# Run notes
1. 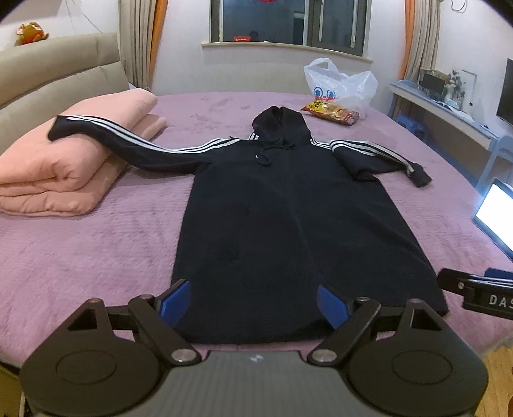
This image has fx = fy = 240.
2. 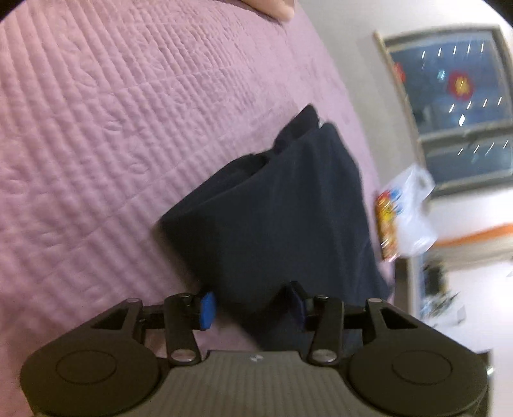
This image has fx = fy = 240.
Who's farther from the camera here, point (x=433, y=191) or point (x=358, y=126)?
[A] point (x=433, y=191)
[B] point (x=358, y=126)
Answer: A
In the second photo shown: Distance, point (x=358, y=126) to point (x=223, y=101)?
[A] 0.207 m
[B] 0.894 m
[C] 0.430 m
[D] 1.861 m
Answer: B
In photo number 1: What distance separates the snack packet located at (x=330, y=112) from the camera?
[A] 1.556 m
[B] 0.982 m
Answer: B
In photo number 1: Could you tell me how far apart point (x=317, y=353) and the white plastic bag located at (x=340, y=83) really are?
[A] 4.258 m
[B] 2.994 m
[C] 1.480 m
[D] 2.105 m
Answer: C
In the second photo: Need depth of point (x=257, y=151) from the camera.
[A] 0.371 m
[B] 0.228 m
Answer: B
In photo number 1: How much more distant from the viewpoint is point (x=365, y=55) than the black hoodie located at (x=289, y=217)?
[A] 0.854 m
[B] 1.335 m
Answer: B
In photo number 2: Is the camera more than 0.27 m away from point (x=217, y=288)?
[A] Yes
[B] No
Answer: B
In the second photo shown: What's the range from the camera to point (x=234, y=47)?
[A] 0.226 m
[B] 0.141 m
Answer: A
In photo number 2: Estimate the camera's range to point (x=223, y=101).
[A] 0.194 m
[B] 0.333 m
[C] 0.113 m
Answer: A
